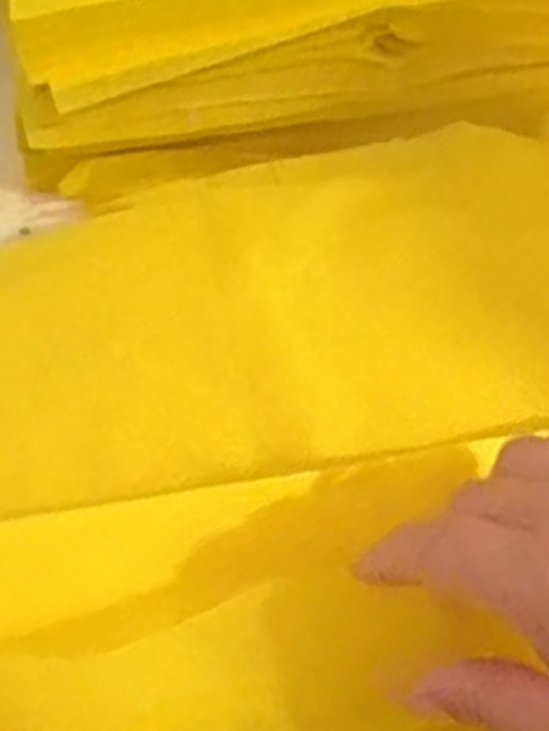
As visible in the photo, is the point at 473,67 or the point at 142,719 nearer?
the point at 142,719

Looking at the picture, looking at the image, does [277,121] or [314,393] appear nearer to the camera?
[314,393]

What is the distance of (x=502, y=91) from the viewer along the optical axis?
1.720 feet

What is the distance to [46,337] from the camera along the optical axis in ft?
1.300

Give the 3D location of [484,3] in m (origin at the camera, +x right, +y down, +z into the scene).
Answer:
(0.106, -0.183, 0.471)

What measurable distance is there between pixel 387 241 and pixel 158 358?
0.377ft

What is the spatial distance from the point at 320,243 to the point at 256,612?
18.8 cm

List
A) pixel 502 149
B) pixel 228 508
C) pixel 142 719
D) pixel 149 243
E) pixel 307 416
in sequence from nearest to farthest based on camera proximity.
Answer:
1. pixel 142 719
2. pixel 228 508
3. pixel 307 416
4. pixel 149 243
5. pixel 502 149

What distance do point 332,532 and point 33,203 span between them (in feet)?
1.048

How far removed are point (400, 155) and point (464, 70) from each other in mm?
87

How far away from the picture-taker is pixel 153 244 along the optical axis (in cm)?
41.9

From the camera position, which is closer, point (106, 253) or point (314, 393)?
point (314, 393)

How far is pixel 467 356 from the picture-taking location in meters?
0.389

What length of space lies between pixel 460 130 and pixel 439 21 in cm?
5.9

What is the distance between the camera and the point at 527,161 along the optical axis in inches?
18.22

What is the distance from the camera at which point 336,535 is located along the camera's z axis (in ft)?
0.969

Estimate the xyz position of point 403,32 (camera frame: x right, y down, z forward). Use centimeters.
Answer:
(6.7, -17.1, 48.3)

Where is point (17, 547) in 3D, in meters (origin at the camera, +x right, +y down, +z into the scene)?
(-0.078, 0.055, 0.297)

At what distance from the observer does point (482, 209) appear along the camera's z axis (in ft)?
1.417

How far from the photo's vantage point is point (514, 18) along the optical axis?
48.3 cm

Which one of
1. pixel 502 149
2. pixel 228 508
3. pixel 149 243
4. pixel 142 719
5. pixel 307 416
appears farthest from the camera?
pixel 502 149

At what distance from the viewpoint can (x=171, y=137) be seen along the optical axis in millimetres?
495

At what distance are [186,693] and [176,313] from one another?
16.5cm
